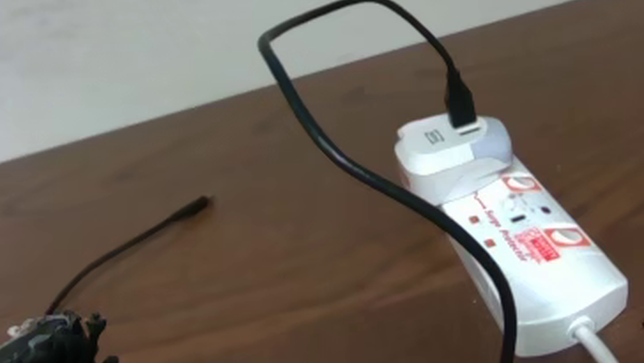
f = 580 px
How far off is pixel <94, 105> from whoever took this picture (centimeters)? No need to be exact. -> roughly 61 cm
Is pixel <588, 18> at a shallower depth than pixel <20, 342>? (yes/no) -> no
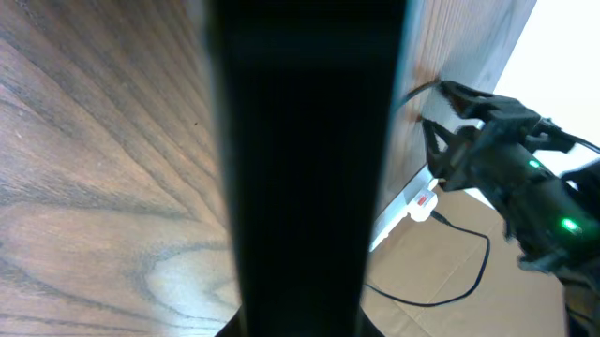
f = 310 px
How far off is pixel <543, 283> from whoever took this picture (centimeters)? No need to be exact. -> roughly 80 cm
Is pixel <201, 38> at a shallower depth than pixel <383, 223>? (yes/no) -> yes
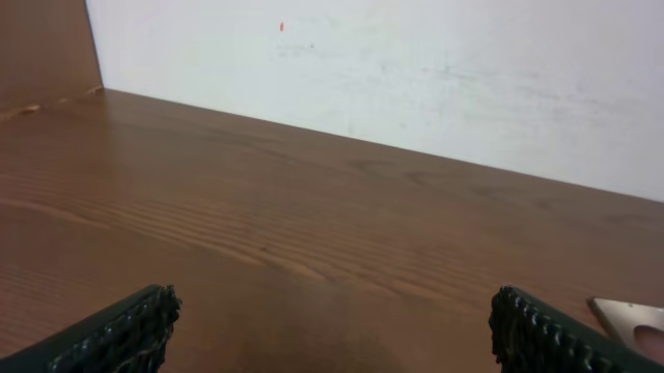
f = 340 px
How far off is pixel <634, 67> from whoever took this picture (centimeters)? No need to be exact. -> roughly 50 cm
Is pixel <323, 343> at a shallower depth than pixel <513, 311>? (yes/no) -> no
